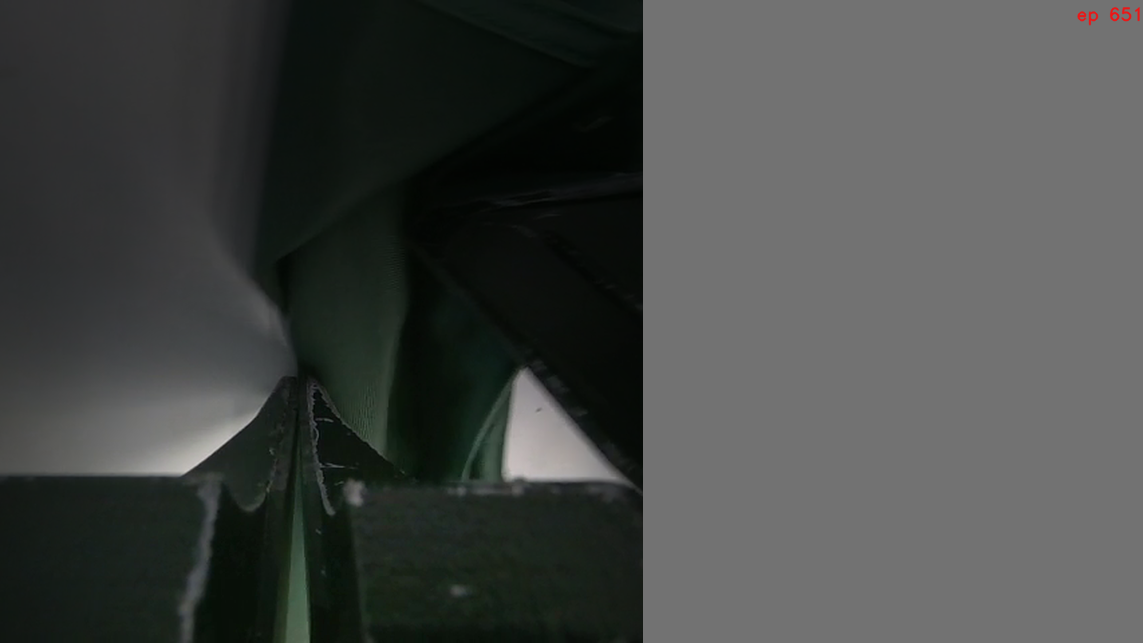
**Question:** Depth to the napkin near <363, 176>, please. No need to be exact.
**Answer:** About 5 inches.

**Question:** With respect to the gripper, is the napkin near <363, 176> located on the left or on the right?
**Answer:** Easy: right.

